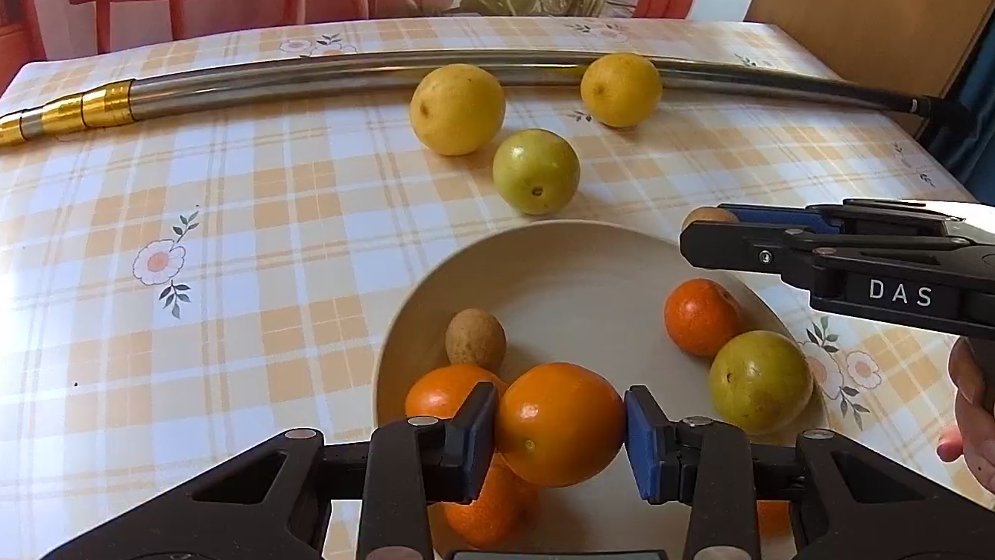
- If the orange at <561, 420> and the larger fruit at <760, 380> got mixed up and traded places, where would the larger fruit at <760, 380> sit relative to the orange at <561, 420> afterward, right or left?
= left
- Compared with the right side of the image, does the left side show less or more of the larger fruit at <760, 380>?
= less
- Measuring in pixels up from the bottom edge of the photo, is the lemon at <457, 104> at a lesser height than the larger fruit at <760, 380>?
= no
